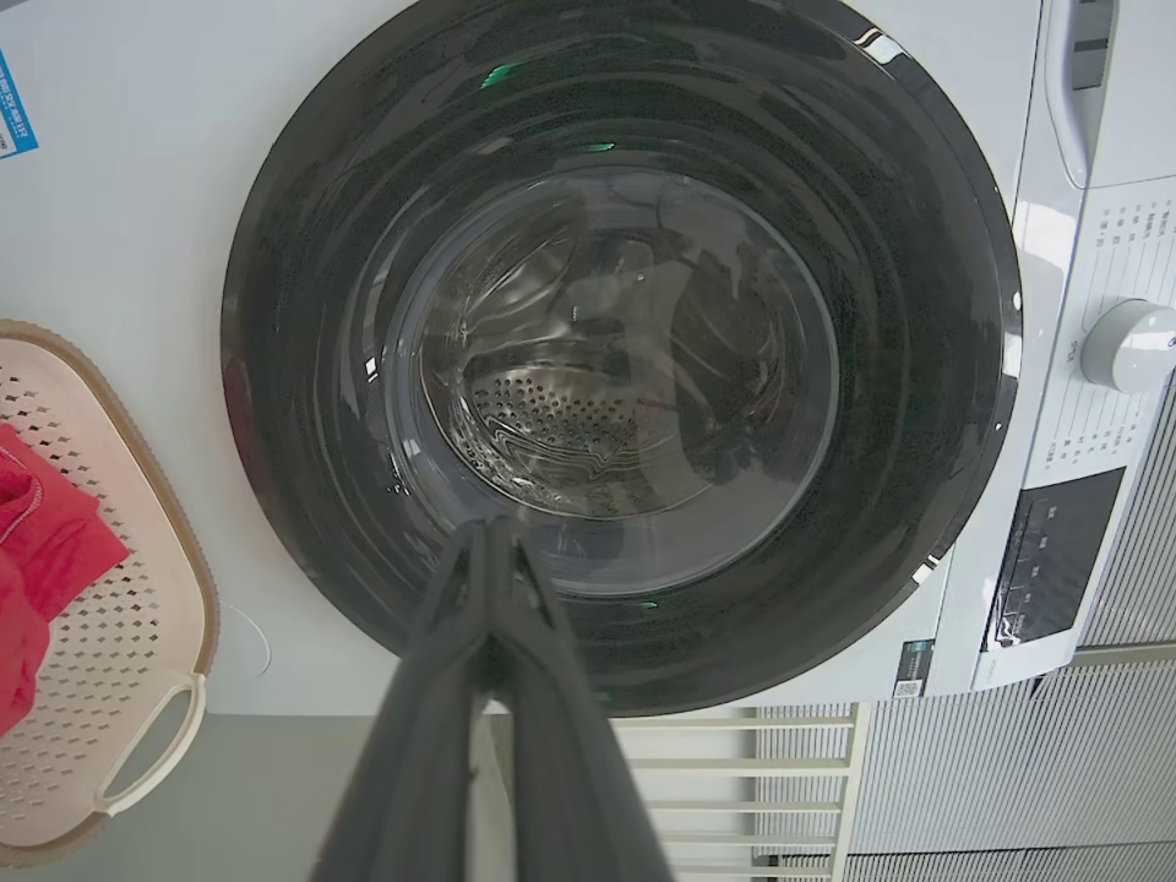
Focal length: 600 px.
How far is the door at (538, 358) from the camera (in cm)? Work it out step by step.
Actual span ~ 42.8 cm
Edge pixels: (223, 358), (1001, 358)
Apparent span = 1001 - 223 = 778 px
Distance = focal length * actual span / apparent span = 600 * 42.8 / 778 = 33.0 cm
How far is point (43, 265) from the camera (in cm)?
38.8
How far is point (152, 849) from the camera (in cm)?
53.0
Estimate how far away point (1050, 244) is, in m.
0.307
